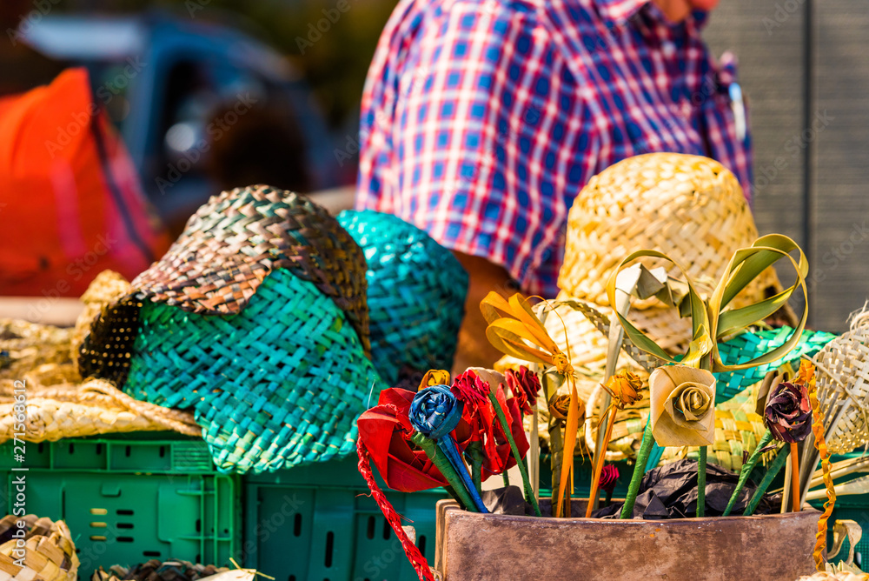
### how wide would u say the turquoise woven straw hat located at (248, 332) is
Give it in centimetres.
roughly 25.7 cm

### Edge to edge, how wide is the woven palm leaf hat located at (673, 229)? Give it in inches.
About 12.0 in.

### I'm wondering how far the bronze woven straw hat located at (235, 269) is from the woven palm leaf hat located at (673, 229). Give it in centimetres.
My estimate is 44.5 cm.

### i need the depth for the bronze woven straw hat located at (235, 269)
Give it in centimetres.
It's about 121.2 cm away.

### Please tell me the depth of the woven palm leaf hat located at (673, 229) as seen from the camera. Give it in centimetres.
It's about 123.1 cm away.

